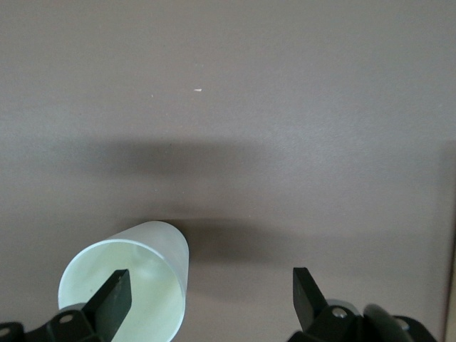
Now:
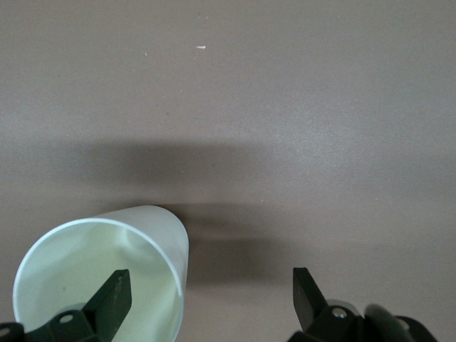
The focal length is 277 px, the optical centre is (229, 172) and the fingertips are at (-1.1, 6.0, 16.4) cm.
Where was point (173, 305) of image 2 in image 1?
[174, 306]
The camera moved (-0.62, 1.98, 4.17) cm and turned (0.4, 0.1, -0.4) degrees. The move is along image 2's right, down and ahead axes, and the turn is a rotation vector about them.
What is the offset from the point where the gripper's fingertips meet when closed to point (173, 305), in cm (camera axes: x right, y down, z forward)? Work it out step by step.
Match in image 1: (174, 306)
Lens distortion: small
With the camera's turn undone = (174, 306) rotated by (-0.4, -0.1, 0.4) degrees = (172, 308)
Parallax in y = 308 − 305 = 3 px, too small to triangulate
Estimated depth ≈ 15.0 cm
Right of the camera = (x − centre x) × depth / focal length = (173 − 229) × 15.0 / 277 = -3.0 cm
Down from the camera = (y − centre y) × depth / focal length = (305 − 172) × 15.0 / 277 = 7.2 cm
Offset = (right, down, depth) − fingertips = (-3.0, 7.2, 15.0) − (-1.1, 6.0, 16.4) = (-1.9, 1.2, -1.4) cm
Between the fingers? maybe
